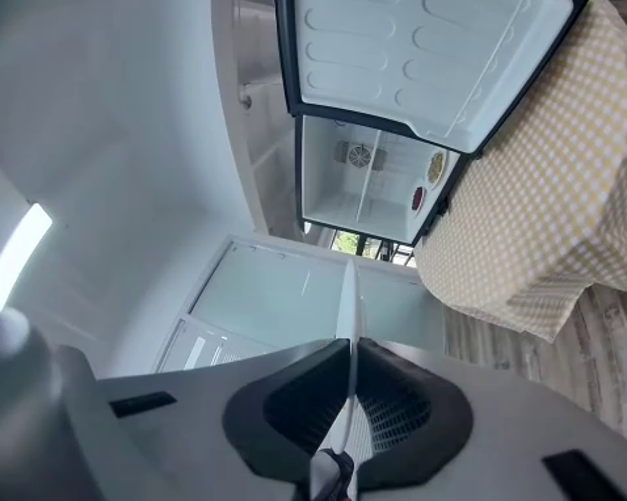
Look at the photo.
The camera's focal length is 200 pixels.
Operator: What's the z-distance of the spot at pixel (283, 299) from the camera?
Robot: The camera is 184.5 centimetres from the spot at pixel (283, 299).
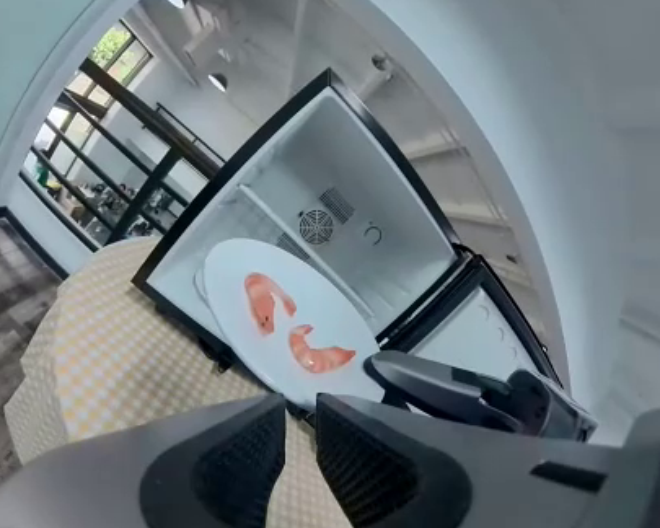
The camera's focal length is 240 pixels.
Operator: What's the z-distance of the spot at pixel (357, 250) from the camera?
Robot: The camera is 63.3 centimetres from the spot at pixel (357, 250).
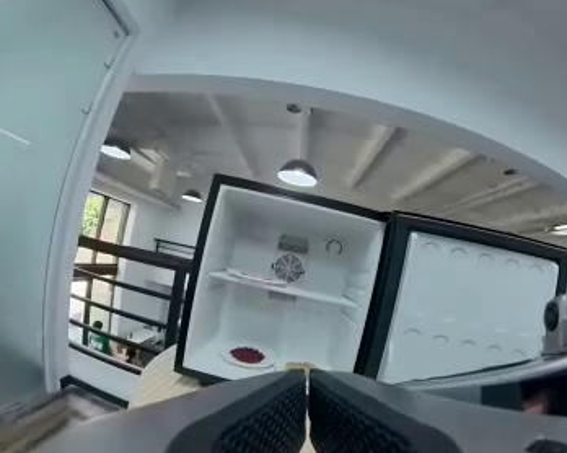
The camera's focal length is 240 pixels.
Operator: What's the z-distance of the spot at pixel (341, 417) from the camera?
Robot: The camera is 7.5 centimetres from the spot at pixel (341, 417).
